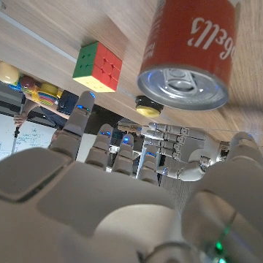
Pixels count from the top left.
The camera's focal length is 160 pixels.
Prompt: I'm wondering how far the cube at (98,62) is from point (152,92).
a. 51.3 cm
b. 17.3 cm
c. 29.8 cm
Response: b. 17.3 cm

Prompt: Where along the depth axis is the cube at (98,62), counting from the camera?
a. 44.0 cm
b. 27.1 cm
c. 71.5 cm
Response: b. 27.1 cm

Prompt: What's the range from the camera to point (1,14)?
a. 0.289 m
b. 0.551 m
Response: a. 0.289 m

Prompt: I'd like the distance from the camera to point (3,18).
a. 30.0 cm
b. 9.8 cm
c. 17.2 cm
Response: a. 30.0 cm

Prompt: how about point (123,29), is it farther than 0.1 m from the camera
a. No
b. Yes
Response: b. Yes

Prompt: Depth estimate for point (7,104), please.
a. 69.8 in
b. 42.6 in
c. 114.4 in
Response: a. 69.8 in

